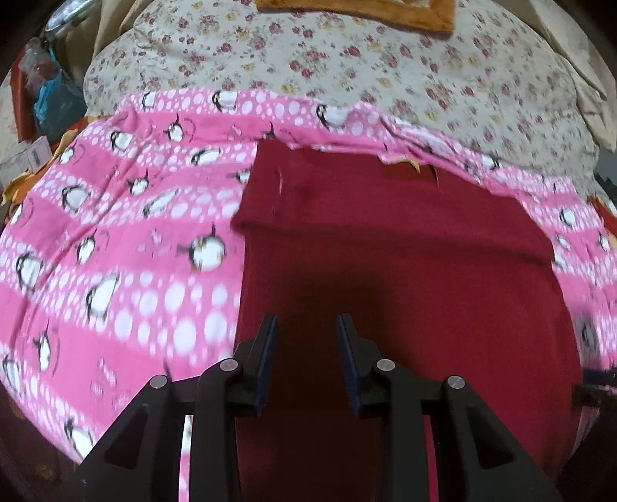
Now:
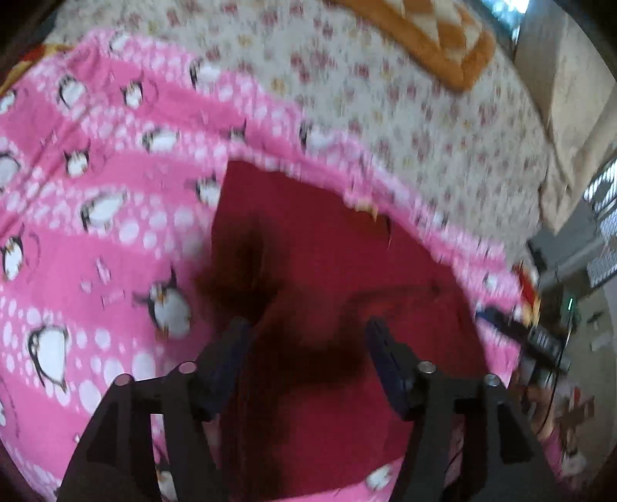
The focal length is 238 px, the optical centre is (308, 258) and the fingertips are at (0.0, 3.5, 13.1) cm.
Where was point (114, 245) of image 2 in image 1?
[167, 220]
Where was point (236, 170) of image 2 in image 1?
[263, 152]
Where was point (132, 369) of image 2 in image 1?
[164, 297]
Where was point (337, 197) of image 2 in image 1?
[373, 158]
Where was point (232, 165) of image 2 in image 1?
[259, 149]
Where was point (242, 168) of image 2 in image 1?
[268, 149]
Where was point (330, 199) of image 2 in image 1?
[365, 160]
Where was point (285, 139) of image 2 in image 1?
[308, 125]
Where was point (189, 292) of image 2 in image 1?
[225, 237]
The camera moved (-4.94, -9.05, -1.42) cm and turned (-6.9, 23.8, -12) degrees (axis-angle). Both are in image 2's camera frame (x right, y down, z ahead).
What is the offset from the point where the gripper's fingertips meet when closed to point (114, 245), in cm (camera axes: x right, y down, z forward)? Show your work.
In image 1: (167, 220)
Lens distortion: too large to triangulate
Depth by eye ~ 14.9 cm
Right of the camera ~ -16.2 cm
Down from the camera ~ -1.1 cm
From the fingertips = (right, down, depth) - fingertips = (-16.2, -1.1, 14.9) - (0.0, 3.5, 13.1) = (-16.2, -4.6, 1.8) cm
Between the fingers? no
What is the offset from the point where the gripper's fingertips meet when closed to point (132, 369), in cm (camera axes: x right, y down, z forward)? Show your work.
In image 1: (164, 297)
Lens distortion: too large to triangulate
Depth by eye ~ 11.5 cm
Right of the camera ~ -12.0 cm
Down from the camera ~ 7.5 cm
From the fingertips = (right, down, depth) - fingertips = (-12.0, 7.5, 11.5) - (0.0, 3.5, 13.1) = (-12.0, 4.0, -1.6) cm
Between the fingers? no
